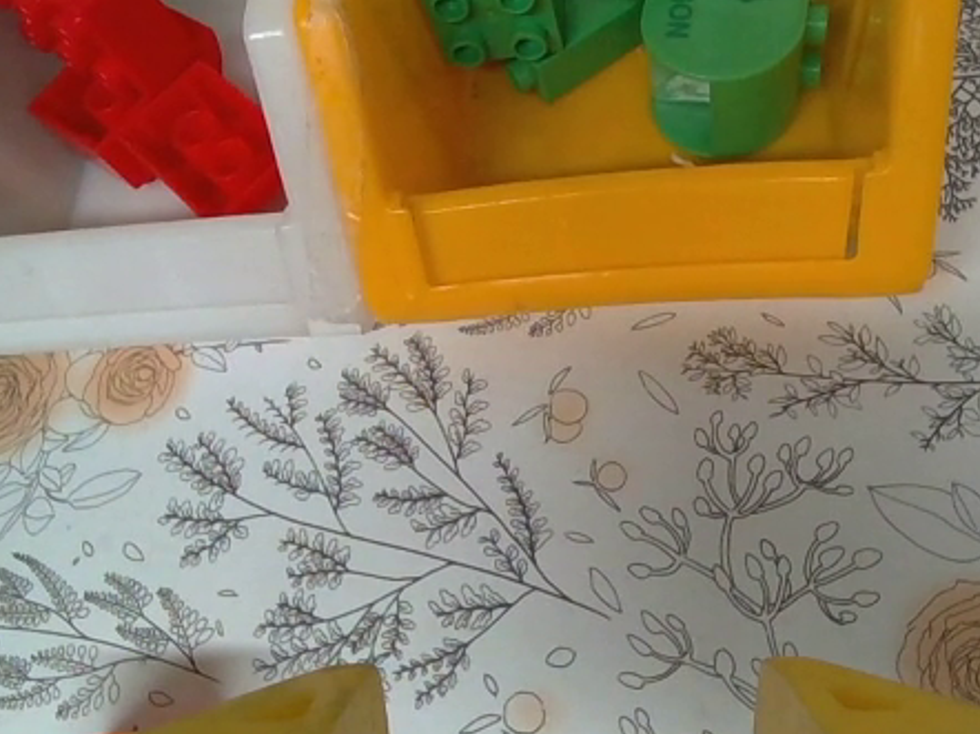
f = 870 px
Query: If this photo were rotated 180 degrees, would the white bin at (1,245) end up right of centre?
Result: Yes.
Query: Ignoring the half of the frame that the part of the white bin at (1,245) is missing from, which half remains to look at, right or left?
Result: Left.
